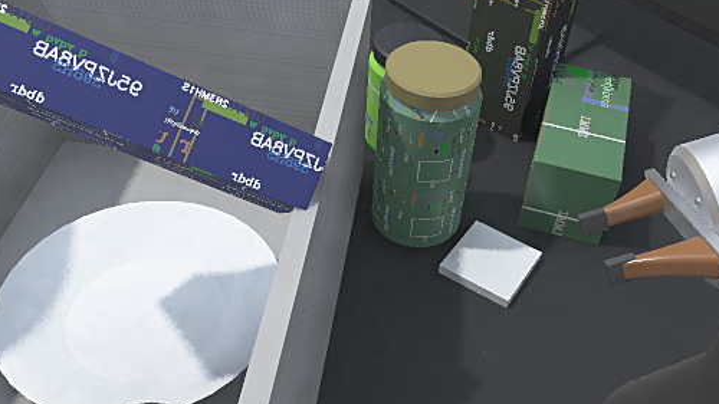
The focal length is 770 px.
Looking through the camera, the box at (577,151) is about 22.6 inches away.
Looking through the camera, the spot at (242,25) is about 22.0 inches away.
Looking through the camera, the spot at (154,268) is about 22.1 inches away.
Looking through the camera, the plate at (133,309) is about 21.1 inches away.
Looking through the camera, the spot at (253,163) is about 14.7 inches away.
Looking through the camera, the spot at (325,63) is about 22.5 inches away.
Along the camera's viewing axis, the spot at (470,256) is 22.8 inches out.
